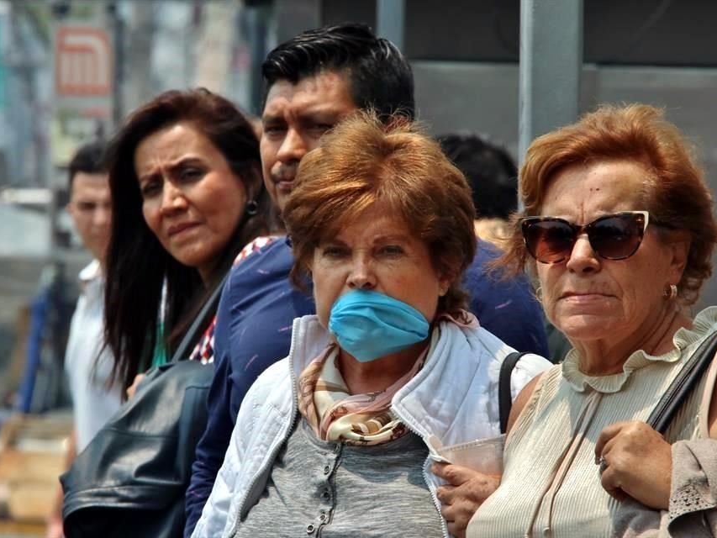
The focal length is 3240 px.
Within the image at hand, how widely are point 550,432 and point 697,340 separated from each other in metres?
0.42

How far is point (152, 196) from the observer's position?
30.0ft

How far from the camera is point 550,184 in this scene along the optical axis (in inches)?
230

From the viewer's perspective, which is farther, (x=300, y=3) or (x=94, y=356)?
(x=300, y=3)

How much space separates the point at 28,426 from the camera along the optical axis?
25944mm

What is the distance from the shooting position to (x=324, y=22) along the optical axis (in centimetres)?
1345

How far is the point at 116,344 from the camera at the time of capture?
9701 mm

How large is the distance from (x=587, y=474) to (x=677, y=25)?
7.68m

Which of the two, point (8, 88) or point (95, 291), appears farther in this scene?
point (8, 88)

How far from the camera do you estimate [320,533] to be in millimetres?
5875

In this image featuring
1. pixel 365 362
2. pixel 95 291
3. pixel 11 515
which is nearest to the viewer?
pixel 365 362

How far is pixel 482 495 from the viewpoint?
578 cm

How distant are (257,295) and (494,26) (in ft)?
19.8

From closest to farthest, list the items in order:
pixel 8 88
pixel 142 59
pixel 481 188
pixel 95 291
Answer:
1. pixel 481 188
2. pixel 95 291
3. pixel 142 59
4. pixel 8 88

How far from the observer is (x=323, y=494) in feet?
19.5

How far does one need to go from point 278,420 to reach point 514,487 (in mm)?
778

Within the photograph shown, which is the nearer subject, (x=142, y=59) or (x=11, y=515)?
(x=11, y=515)

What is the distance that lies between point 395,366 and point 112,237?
3489 mm

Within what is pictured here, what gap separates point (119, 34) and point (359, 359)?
29.0m

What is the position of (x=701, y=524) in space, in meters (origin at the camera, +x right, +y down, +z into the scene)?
(0.52, 0.39, 4.93)

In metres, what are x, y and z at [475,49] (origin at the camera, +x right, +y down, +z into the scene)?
(0.48, -0.90, 13.22)

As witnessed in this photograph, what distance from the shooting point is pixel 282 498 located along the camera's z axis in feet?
20.0

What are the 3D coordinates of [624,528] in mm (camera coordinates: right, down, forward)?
(423, 411, 5134)
